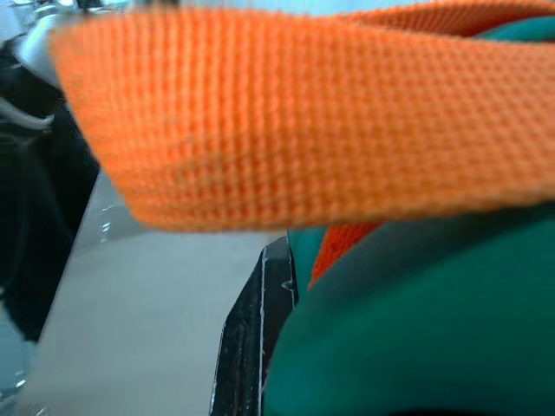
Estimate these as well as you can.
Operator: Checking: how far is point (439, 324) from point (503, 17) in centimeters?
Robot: 5.7 cm
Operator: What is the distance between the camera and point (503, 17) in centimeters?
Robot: 6.2 cm
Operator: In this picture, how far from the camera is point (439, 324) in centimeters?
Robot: 4.2 cm
